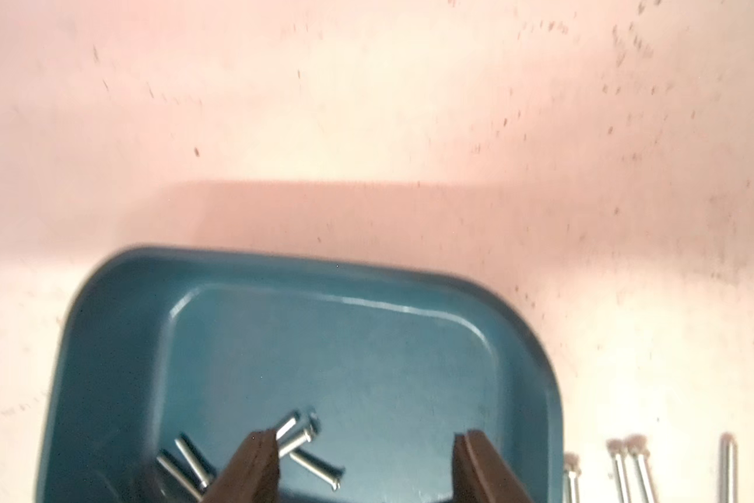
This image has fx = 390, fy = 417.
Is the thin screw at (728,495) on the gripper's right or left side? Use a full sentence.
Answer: With the gripper as reference, the thin screw at (728,495) sits to the right.
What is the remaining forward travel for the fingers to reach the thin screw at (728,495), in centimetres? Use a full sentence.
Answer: Looking down the gripper's axis, the fingertips are behind the thin screw at (728,495) by 5.3 cm.
